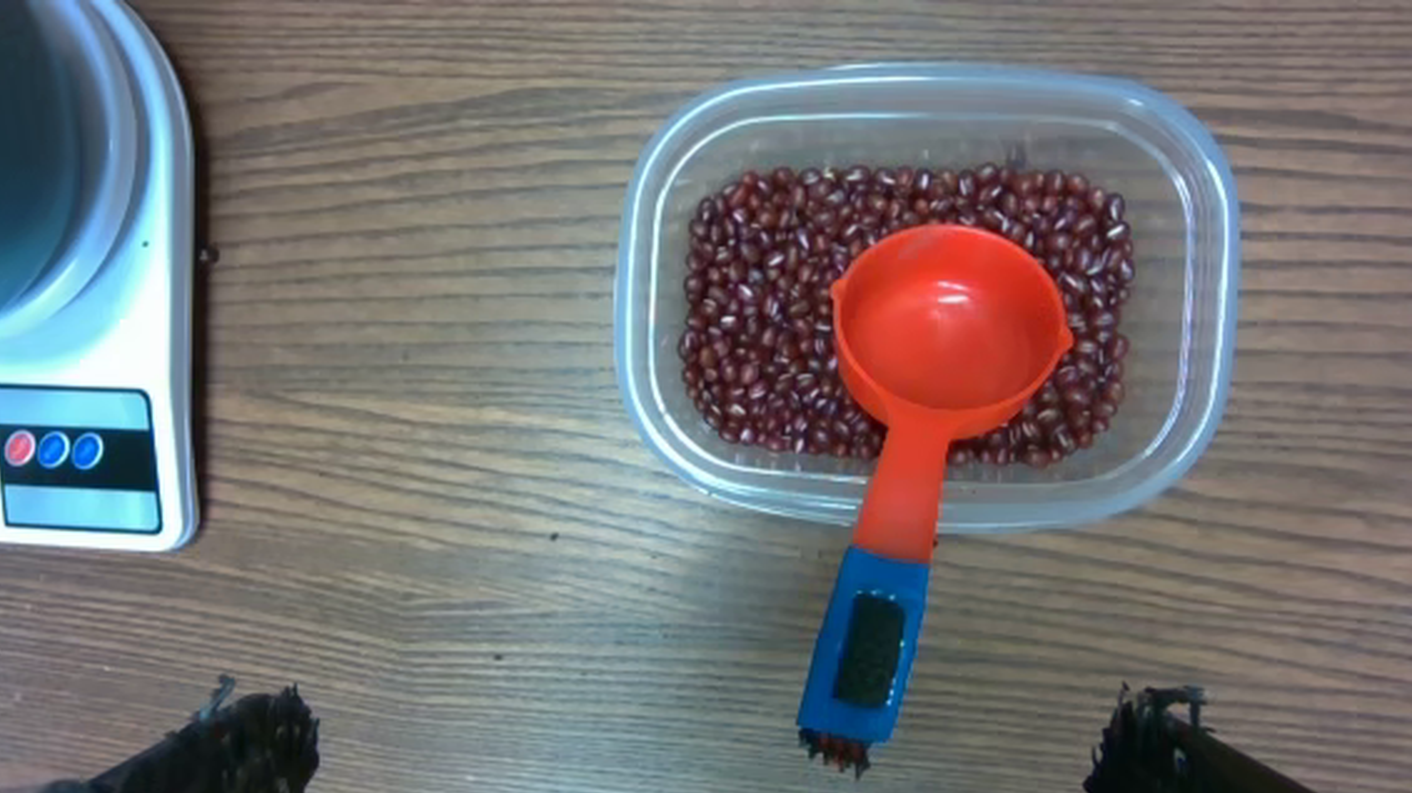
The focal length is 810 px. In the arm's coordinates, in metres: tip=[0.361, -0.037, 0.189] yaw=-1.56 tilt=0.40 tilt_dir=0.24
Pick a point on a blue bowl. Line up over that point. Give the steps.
Blue bowl: at (1, 163)
Going straight down, the gripper lands at: (768, 521)
Offset right in the image ≈ -0.220 m
Offset up in the image ≈ 0.109 m
Image right, in the arm's axes = (cos(yaw), sin(yaw)) = (cos(-1.56), sin(-1.56)) = (0.011, -1.000)
Image up, in the arm's axes = (-sin(yaw), cos(yaw)) = (1.000, 0.011)
Move = offset right × image right + offset up × image up = -0.220 × (0.011, -1.000) + 0.109 × (1.000, 0.011) = (0.107, 0.221) m
New position = tip + move = (0.361, -0.037) + (0.107, 0.221) = (0.468, 0.184) m
Distance to move = √(0.107² + 0.221²) = 0.246 m
Lined up already (within 0.02 m)? 0.246 ≥ 0.02, so no
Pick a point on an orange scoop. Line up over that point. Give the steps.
Orange scoop: at (954, 337)
Going straight down, the gripper lands at: (768, 521)
Offset right in the image ≈ 0.058 m
Offset up in the image ≈ 0.062 m
Image right, in the arm's axes = (cos(yaw), sin(yaw)) = (cos(-1.56), sin(-1.56)) = (0.011, -1.000)
Image up, in the arm's axes = (-sin(yaw), cos(yaw)) = (1.000, 0.011)
Move = offset right × image right + offset up × image up = 0.058 × (0.011, -1.000) + 0.062 × (1.000, 0.011) = (0.063, -0.057) m
New position = tip + move = (0.361, -0.037) + (0.063, -0.057) = (0.424, -0.094) m
Distance to move = √(0.063² + (-0.057)²) = 0.085 m
Lined up already (within 0.02 m)? 0.085 ≥ 0.02, so no
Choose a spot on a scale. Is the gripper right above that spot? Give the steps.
Scale: at (56, 390)
Going straight down, the gripper lands at: (768, 521)
Offset right in the image ≈ -0.266 m
Offset up in the image ≈ 0.046 m
Image right, in the arm's axes = (cos(yaw), sin(yaw)) = (cos(-1.56), sin(-1.56)) = (0.011, -1.000)
Image up, in the arm's axes = (-sin(yaw), cos(yaw)) = (1.000, 0.011)
Move = offset right × image right + offset up × image up = -0.266 × (0.011, -1.000) + 0.046 × (1.000, 0.011) = (0.043, 0.267) m
New position = tip + move = (0.361, -0.037) + (0.043, 0.267) = (0.404, 0.230) m
Distance to move = √(0.043² + 0.267²) = 0.270 m
Lined up (within 0.02 m)? 0.270 ≥ 0.02, so no
